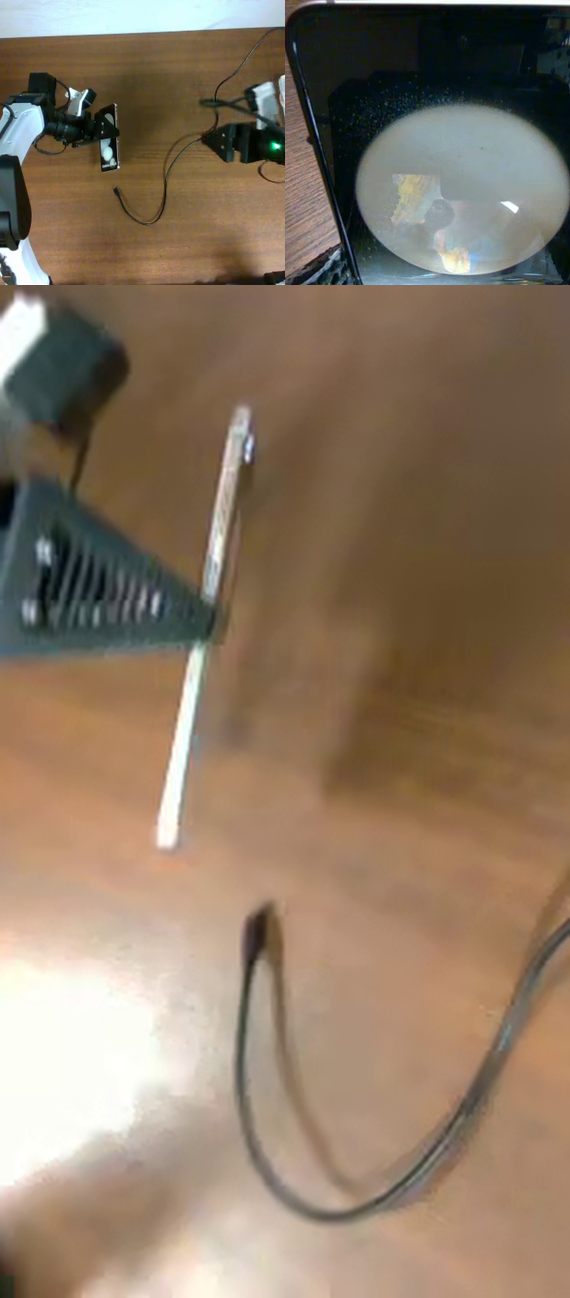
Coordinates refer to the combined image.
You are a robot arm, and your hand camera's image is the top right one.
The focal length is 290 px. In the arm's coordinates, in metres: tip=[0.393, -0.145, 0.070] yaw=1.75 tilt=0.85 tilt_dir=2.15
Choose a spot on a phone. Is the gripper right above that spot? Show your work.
Phone: at (463, 178)
Going straight down, the gripper lands at: (464, 262)
Error right in the picture ≈ -0.012 m
Error up in the picture ≈ 0.033 m
Picture right, in the arm's axes = (cos(yaw), sin(yaw)) = (cos(1.75), sin(1.75)) = (-0.178, 0.984)
Picture up, in the arm's axes = (-sin(yaw), cos(yaw)) = (-0.984, -0.178)
Move = error right × picture right + error up × picture up = -0.012 × (-0.178, 0.984) + 0.033 × (-0.984, -0.178) = (-0.030, -0.018) m
New position = tip + move = (0.393, -0.145) + (-0.030, -0.018) = (0.363, -0.163) m
Distance to move = √((-0.030)² + (-0.018)²) = 0.035 m
Lined up (within 0.02 m)? 0.035 ≥ 0.02, so no
